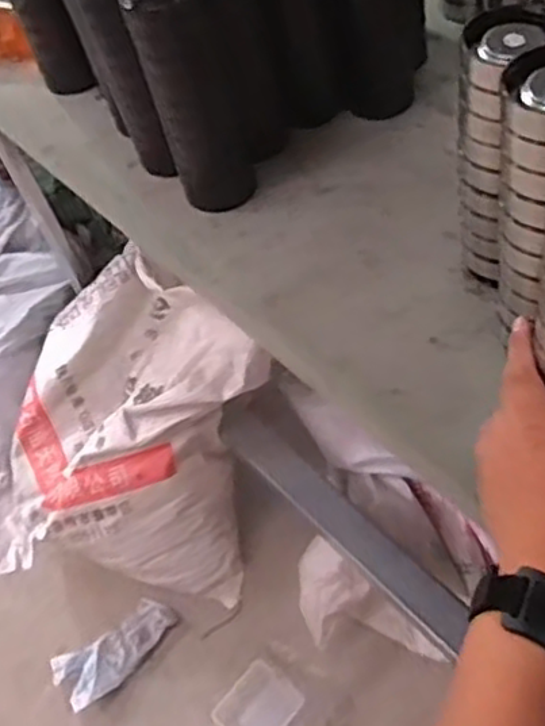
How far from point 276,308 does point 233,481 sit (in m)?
0.709

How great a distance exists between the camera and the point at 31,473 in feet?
4.071

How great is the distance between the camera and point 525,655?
16.18 inches

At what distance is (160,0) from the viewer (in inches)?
23.51

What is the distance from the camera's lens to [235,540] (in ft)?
4.220

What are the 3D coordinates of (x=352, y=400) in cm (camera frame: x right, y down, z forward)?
(5.8, 2.6, 58.5)

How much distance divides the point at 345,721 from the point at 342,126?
782 millimetres

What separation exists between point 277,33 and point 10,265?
992mm

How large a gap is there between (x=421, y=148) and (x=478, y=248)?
0.555 feet

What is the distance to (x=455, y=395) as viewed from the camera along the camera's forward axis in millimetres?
573

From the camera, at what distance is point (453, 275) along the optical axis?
63.3cm

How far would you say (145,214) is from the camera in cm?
74.6

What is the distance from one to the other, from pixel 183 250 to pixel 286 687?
0.706 metres

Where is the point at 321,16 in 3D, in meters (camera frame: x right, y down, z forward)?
(0.043, -0.297, 0.702)

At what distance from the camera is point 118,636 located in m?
1.208

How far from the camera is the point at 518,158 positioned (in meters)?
0.446

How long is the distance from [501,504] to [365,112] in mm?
435

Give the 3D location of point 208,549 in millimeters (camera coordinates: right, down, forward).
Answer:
(-90, 271, 1230)
